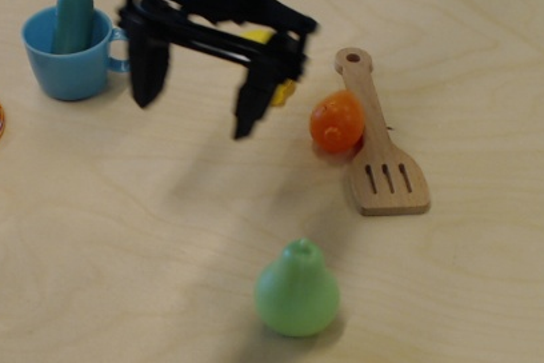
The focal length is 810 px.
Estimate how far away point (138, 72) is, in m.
0.424
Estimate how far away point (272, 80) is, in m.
0.393
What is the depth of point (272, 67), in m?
0.387
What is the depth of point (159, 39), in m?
0.417
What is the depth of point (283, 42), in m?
0.393
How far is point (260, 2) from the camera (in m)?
0.398
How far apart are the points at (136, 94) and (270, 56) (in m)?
0.080
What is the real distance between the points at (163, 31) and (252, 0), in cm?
4.8
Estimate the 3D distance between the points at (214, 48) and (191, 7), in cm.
2.6
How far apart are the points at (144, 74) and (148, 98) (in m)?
0.018
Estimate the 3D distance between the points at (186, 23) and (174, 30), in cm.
0.8
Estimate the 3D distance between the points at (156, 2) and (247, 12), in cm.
5.0
